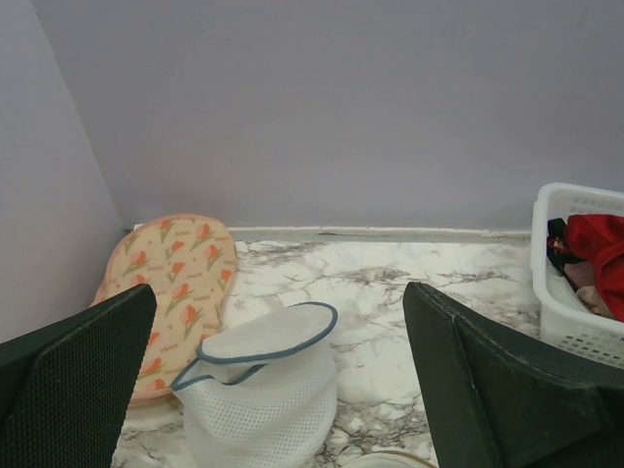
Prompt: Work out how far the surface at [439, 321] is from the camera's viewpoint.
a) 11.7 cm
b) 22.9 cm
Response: a)

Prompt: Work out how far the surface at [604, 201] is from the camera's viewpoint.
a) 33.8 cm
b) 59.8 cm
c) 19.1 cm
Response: b)

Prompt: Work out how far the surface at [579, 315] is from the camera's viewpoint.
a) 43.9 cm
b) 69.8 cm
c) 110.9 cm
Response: a)

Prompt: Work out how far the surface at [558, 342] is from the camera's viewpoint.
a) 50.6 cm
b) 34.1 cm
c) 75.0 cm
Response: a)

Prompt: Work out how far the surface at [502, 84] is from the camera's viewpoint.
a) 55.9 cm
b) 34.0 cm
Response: a)

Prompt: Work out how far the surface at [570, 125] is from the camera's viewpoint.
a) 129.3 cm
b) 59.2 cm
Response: b)

